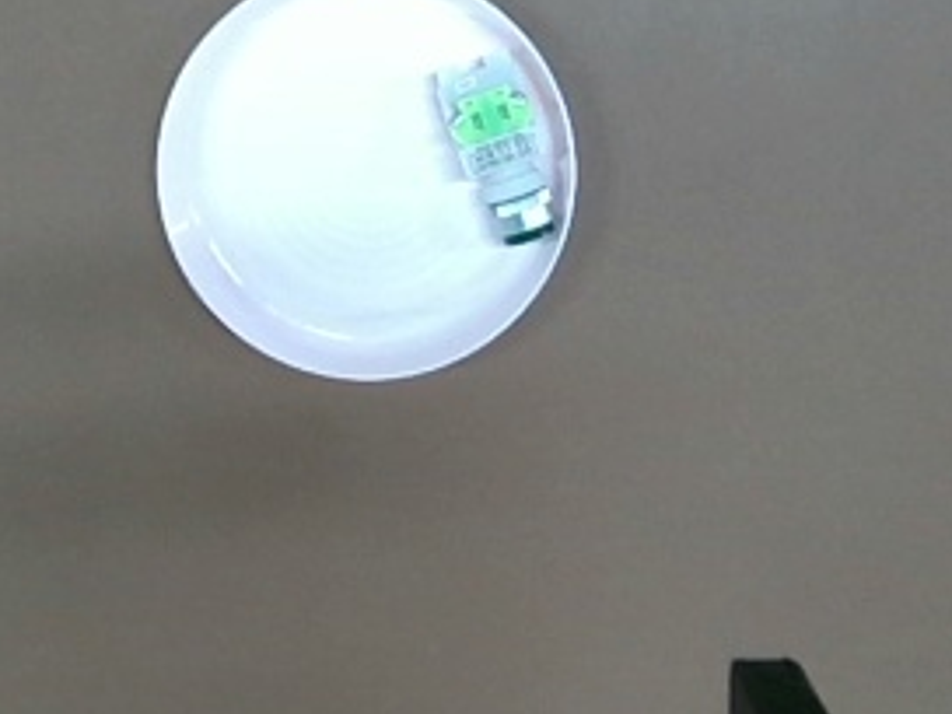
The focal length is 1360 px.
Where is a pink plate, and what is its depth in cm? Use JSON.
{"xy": [313, 229], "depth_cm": 61.1}
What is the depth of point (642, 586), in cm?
62.9
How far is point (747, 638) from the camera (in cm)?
63.0
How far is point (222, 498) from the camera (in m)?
0.631
